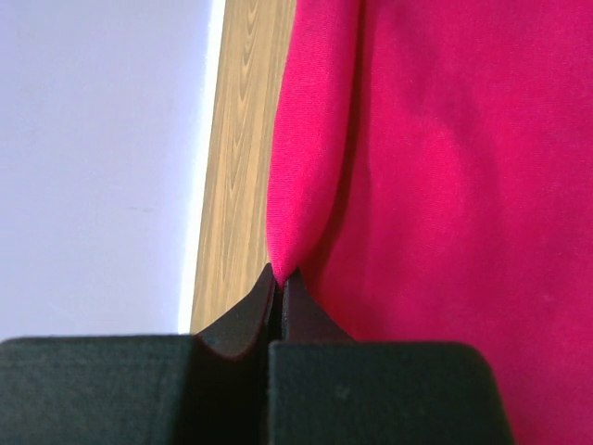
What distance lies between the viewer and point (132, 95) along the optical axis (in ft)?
1.289

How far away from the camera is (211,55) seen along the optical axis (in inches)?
16.74

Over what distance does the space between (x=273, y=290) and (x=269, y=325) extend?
0.028 m

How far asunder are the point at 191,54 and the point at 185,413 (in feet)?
1.512

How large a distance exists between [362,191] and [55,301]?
1.270ft

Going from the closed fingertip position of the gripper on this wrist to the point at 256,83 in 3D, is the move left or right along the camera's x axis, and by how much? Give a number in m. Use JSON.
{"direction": "left", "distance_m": 0.035}

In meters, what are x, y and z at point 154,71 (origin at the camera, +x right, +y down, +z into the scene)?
(-0.162, -0.173, 0.402)

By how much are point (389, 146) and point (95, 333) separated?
0.419 meters

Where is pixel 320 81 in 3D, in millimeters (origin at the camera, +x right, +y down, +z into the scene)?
(8, -55, 136)

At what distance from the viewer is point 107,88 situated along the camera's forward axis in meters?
0.377

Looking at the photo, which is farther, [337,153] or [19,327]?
[19,327]

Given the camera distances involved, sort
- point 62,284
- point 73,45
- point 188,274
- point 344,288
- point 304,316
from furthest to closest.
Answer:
point 188,274 → point 62,284 → point 73,45 → point 344,288 → point 304,316

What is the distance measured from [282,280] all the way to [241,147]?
27.1 cm

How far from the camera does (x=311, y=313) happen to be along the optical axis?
0.305ft

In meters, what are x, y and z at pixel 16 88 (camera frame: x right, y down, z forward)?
(-0.260, -0.127, 0.330)

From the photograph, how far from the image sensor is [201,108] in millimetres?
437

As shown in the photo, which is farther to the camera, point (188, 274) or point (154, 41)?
point (188, 274)

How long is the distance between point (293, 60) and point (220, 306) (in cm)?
31.3

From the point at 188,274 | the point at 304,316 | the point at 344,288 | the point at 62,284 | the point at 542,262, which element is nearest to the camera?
the point at 304,316

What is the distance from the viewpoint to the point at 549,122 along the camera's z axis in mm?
123

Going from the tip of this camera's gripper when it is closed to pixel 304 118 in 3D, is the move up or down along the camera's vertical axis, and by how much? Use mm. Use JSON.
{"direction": "up", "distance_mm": 59}

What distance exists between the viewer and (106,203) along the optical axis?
399 mm

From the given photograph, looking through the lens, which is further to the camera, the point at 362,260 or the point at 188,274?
the point at 188,274

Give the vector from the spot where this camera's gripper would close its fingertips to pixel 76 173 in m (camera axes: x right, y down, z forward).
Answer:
(-0.226, -0.074, 0.226)

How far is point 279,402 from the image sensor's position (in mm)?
30

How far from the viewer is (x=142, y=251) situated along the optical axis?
1.434 ft

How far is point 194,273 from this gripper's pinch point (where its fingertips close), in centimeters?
33.1
